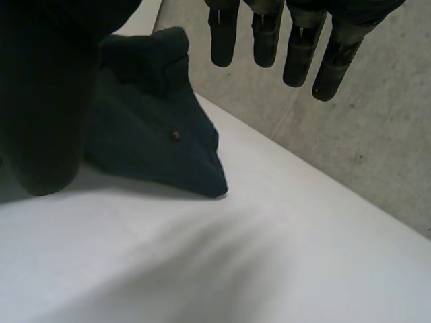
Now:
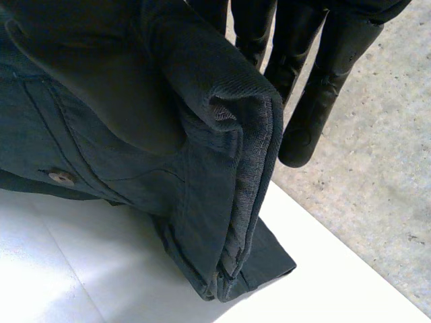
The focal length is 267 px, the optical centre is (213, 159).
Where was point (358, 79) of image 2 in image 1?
[384, 44]
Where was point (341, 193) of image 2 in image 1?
[382, 164]
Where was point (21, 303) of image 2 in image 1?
[98, 261]
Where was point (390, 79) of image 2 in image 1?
[421, 37]
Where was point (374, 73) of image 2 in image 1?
[402, 35]
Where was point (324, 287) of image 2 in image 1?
[378, 254]
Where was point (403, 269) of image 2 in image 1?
out of view
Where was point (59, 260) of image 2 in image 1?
[122, 228]
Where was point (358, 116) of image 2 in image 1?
[390, 82]
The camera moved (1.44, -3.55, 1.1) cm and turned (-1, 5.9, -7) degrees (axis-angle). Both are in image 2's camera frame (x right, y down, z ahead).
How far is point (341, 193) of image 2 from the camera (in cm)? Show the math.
In image 1: (382, 164)
Lens distortion: small
Without the rotation = (382, 164) rotated by (1, -5.9, 7) degrees = (344, 177)
Disparity in y = 177 − 193 = -16 px
Pixels from centre = 177 − 159 = 18 px
Depth = (focal length × move down − pixels from centre × move ahead) / disparity = (267 × (-3.55) − 18 × 1.1) / (-16) = (-947.85 − 19.8) / (-16) = -967.65 / (-16) = 60.5 cm
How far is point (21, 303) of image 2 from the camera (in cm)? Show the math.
In image 1: (98, 261)
Lens distortion: small
Without the rotation = (98, 261) rotated by (1, -5.9, 7) degrees = (53, 244)
Disparity in y = 244 − 303 = -59 px
Pixels from centre = 244 − 159 = 85 px
Depth = (focal length × move down − pixels from centre × move ahead) / disparity = (267 × (-3.55) − 85 × 1.1) / (-59) = (-947.85 − 93.5) / (-59) = -1041.35 / (-59) = 17.6 cm
